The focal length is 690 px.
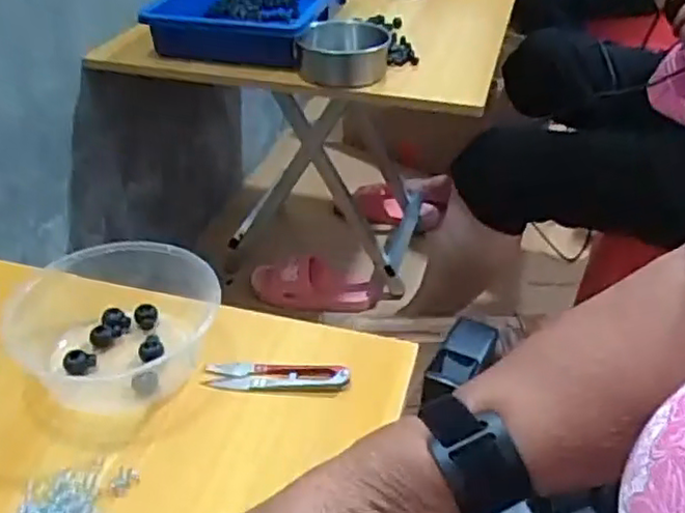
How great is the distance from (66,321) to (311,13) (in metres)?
0.69

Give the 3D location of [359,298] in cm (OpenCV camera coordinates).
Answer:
(3.2, 8.0, 130.6)

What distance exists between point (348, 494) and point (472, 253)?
0.71 meters

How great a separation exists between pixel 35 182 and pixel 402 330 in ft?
1.83

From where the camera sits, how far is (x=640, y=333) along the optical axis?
325mm

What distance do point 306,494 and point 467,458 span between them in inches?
2.99

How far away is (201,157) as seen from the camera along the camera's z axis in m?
1.45

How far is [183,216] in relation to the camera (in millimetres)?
1444

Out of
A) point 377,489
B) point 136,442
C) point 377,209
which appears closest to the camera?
point 377,489

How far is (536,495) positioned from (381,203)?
1199 millimetres

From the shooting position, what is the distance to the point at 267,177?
1820 mm

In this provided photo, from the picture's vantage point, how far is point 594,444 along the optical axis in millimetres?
321

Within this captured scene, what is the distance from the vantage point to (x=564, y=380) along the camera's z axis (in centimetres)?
32.4

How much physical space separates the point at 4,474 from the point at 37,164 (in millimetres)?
633

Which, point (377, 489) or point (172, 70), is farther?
point (172, 70)

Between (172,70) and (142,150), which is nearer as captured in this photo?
(172,70)

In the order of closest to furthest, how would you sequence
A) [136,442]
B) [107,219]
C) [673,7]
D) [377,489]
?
[377,489]
[136,442]
[673,7]
[107,219]

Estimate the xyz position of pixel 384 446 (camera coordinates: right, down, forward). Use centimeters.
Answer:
(2.0, 9.0, 33.1)

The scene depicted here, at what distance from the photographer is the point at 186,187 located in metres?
1.47

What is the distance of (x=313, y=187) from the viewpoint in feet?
5.29

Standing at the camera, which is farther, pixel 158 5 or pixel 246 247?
pixel 246 247

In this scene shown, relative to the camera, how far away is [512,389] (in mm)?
331

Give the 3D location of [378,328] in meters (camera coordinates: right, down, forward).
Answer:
(0.048, 0.097, 0.937)
